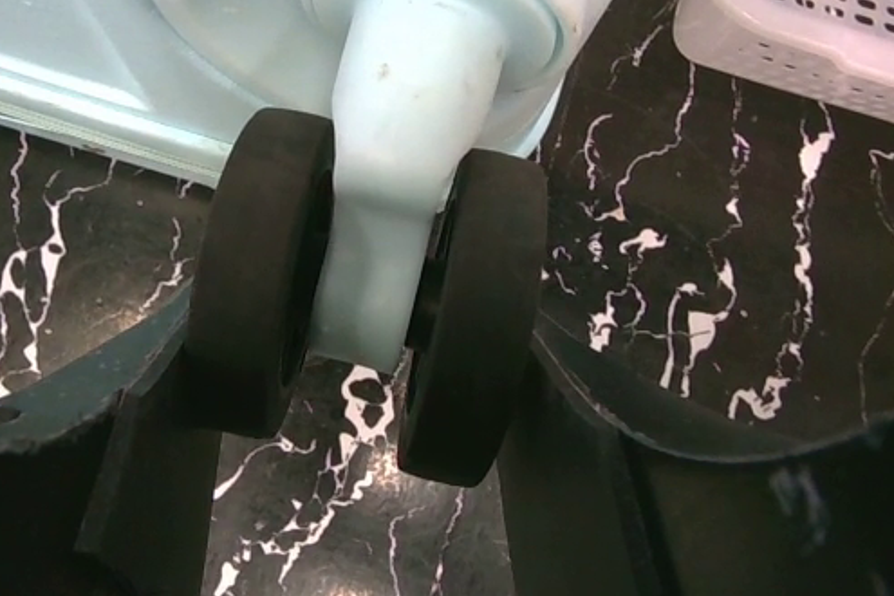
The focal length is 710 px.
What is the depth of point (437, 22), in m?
0.116
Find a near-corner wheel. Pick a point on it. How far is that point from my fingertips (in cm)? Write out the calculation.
Where the fingertips would meet: at (361, 298), depth ~ 14.9 cm
Near-corner wheel: at (268, 224), depth ~ 10.7 cm
Ahead = object depth - fingertip depth = 10.7 - 14.9 = -4.2 cm
Right of the fingertips ~ -1.4 cm
Down from the fingertips ~ -1.7 cm
Straight-line distance = sqrt(ahead**2 + right**2 + down**2) = sqrt((-4.2)**2 + (-1.4)**2 + (-1.7)**2) = 4.7 cm
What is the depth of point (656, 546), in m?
0.066
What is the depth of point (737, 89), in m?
0.359
